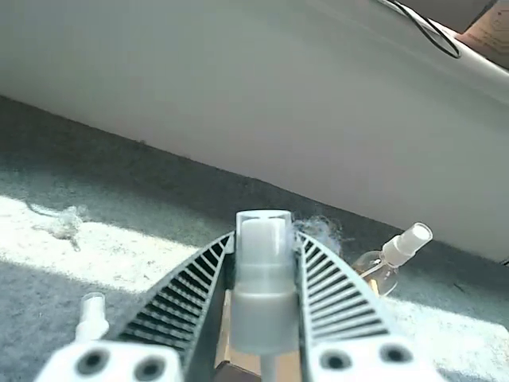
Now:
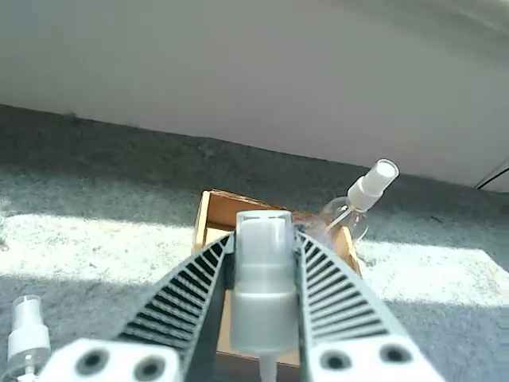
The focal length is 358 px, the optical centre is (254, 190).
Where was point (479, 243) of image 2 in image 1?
[500, 318]
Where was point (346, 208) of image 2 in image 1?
[379, 261]
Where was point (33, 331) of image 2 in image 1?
[96, 325]
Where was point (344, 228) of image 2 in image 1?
[373, 281]
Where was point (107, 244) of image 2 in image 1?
[160, 260]
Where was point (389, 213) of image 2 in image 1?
[414, 275]
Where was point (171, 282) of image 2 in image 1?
on the gripper
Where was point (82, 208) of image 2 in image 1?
[142, 225]
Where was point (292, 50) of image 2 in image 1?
[342, 113]
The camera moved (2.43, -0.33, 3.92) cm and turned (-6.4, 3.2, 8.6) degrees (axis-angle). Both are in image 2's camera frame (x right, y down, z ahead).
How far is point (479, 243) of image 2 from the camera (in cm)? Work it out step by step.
In image 1: (500, 318)
Lens distortion: small
Without the rotation = (500, 318) rotated by (6.4, -3.2, -8.6) degrees = (478, 237)
Disparity in y = 237 - 243 = -6 px, too small to triangulate
Depth ≈ 51.9 cm
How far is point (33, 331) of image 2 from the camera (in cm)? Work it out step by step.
In image 1: (96, 325)
Lens distortion: small
Without the rotation = (96, 325) rotated by (6.4, -3.2, -8.6) degrees = (97, 307)
Disparity in x = 97 - 33 = 64 px
Pixels from centre = 97 - 254 = -157 px
Depth = (focal length × move right - pixels from centre × move ahead) / disparity = (358 × 2.43 - (-157) × 3.92) / 64 = (869.94 - (-615.44)) / 64 = 1485.38 / 64 = 23.2 cm
